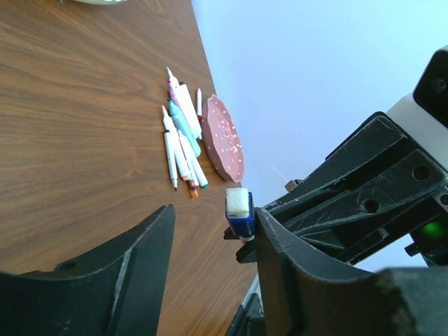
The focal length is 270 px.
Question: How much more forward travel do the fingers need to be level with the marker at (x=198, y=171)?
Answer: 21.0 cm

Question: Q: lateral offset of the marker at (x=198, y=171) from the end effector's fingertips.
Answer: left by 3.8 cm

